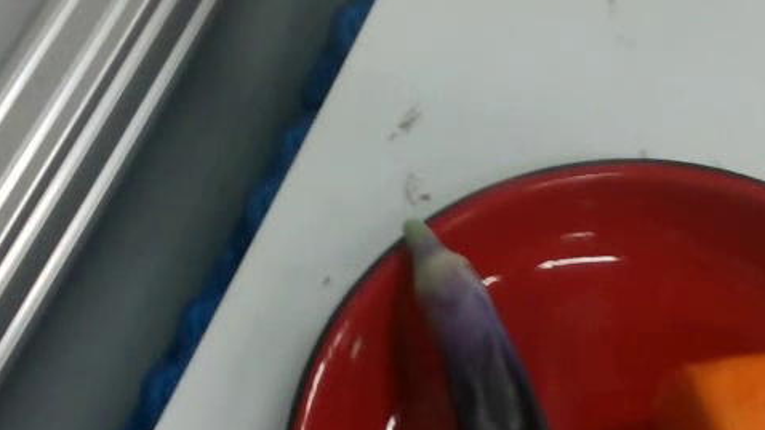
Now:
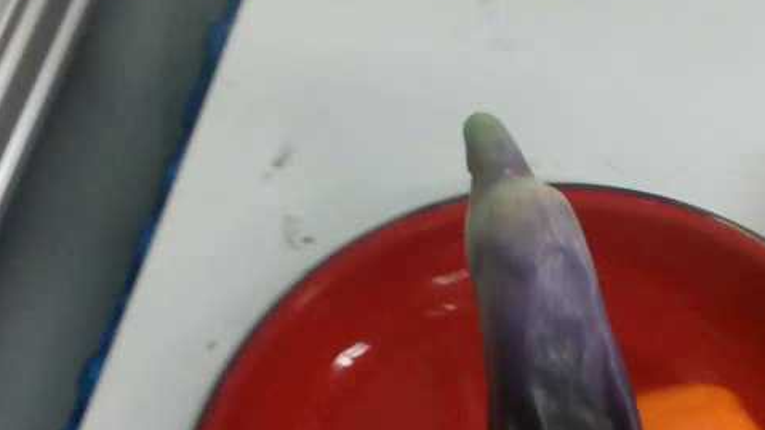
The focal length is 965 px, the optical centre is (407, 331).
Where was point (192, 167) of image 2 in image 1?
[325, 121]
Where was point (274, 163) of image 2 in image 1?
[400, 126]
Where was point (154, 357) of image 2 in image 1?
[273, 287]
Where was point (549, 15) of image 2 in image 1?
[675, 15]
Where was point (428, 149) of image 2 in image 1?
[546, 126]
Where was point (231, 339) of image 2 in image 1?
[345, 279]
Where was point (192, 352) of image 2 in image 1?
[309, 287]
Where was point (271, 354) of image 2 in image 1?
[385, 291]
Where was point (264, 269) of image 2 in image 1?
[382, 219]
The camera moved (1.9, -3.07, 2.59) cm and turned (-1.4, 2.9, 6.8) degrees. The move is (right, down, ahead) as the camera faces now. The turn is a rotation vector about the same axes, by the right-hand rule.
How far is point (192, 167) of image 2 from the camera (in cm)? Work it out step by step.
Same point in image 1: (325, 121)
Lens distortion: small
Corrected for the turn = (325, 121) rotated by (1.4, -2.9, -6.8) degrees = (249, 109)
Shift in y = 109 − 167 = -58 px
Pixels from centre = 109 − 331 = -222 px
Depth = (focal length × move down − pixels from centre × move ahead) ÷ shift = (965 × (-3.07) − (-222) × 2.59) ÷ (-58) = (-2962.55 − (-574.98)) ÷ (-58) = -2387.57 ÷ (-58) = 41.2 cm
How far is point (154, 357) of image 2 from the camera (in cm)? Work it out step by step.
Same point in image 1: (273, 287)
Lens distortion: small
Corrected for the turn = (273, 287) rotated by (1.4, -2.9, -6.8) degrees = (217, 282)
Shift in y = 282 − 357 = -75 px
Pixels from centre = 282 − 331 = -49 px
Depth = (focal length × move down − pixels from centre × move ahead) ÷ shift = (965 × (-3.07) − (-49) × 2.59) ÷ (-75) = (-2962.55 − (-126.91)) ÷ (-75) = -2835.64 ÷ (-75) = 37.8 cm
